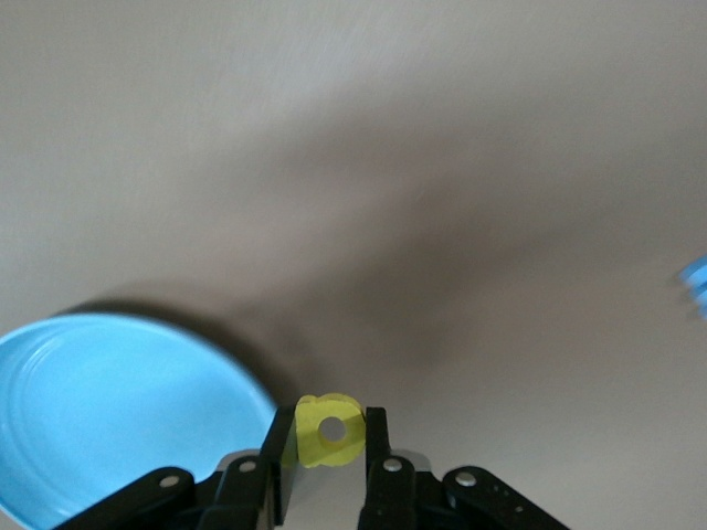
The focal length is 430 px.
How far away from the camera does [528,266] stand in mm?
235

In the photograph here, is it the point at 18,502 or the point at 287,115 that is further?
the point at 18,502

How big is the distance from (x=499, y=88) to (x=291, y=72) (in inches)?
3.92

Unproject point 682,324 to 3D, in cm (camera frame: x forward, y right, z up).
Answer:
(24.5, 18.8, -3.1)

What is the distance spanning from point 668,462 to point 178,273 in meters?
0.335

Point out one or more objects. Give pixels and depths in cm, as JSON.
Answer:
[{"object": "blue plate", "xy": [111, 402], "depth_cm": 26.9}]

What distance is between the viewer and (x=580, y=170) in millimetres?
215

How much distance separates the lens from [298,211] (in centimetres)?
22.7

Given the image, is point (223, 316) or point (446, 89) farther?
point (223, 316)

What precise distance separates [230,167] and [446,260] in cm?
12.5

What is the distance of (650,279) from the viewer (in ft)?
0.773

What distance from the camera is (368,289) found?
243 millimetres

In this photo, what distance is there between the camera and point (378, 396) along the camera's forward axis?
26.8cm

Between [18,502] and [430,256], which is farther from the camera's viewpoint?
[18,502]

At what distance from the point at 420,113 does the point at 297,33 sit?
0.068 meters

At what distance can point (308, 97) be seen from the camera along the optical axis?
20.6 centimetres

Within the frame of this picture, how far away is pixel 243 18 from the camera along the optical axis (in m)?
0.194

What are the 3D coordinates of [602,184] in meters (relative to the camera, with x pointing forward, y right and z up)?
(0.218, 0.126, 0.044)
